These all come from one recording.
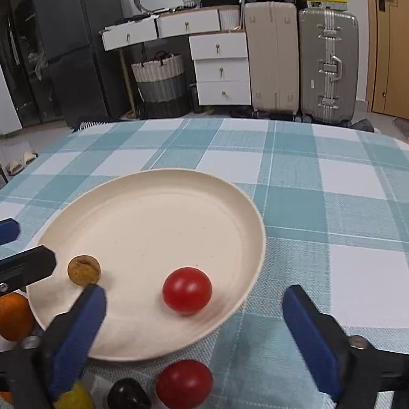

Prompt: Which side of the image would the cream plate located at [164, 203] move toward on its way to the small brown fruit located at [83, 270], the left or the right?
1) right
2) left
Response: 2)

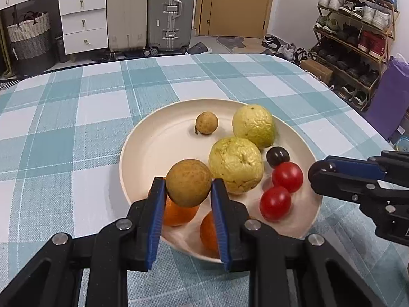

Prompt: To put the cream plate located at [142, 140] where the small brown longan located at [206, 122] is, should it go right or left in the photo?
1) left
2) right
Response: 2)

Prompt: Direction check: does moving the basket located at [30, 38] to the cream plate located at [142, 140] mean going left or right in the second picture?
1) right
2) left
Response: 1)

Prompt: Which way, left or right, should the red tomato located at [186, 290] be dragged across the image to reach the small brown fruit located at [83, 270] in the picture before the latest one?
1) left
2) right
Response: 1)

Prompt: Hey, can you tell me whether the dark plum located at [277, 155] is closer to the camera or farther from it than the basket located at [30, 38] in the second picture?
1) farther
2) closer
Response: 2)

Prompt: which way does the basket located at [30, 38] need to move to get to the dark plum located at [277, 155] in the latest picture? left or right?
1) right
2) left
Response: 1)

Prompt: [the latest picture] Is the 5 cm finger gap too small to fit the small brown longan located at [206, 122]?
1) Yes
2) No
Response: 2)

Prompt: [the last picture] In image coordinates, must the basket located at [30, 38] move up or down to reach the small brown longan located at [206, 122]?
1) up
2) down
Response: 2)

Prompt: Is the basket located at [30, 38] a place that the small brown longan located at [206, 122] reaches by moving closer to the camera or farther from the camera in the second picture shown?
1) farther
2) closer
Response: 1)

